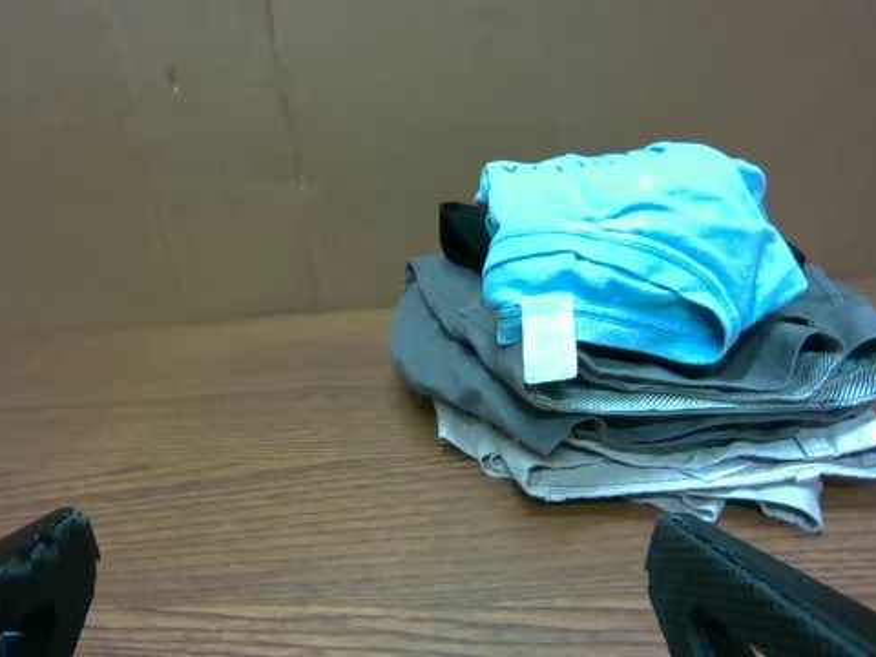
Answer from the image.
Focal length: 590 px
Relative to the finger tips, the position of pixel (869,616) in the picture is lower.
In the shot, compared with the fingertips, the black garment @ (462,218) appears higher.
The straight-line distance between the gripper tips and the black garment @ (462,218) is 38.5 cm.
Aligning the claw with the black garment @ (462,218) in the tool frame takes 6.8 cm to the right and 4.2 cm down.
